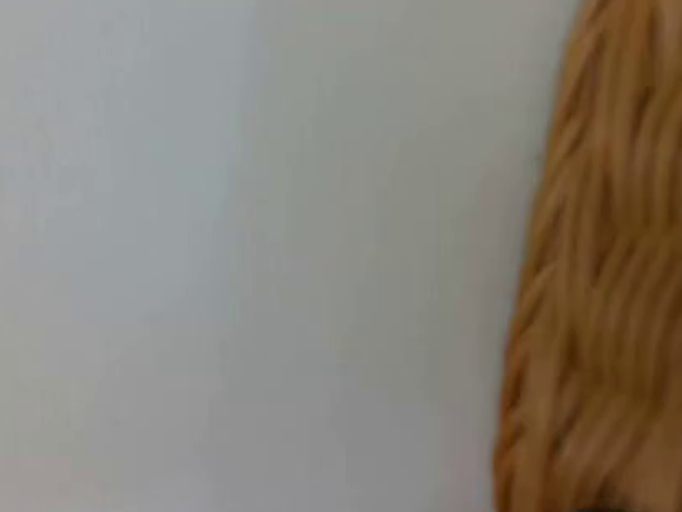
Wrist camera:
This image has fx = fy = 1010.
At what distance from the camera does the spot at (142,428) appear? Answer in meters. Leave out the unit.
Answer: 0.134
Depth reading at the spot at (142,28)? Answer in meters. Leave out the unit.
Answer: 0.129
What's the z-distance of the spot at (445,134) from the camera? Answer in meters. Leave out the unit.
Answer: 0.153
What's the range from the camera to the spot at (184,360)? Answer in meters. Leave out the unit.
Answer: 0.136
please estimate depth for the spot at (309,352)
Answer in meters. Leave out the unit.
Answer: 0.146
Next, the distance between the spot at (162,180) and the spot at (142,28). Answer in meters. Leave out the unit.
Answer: 0.019
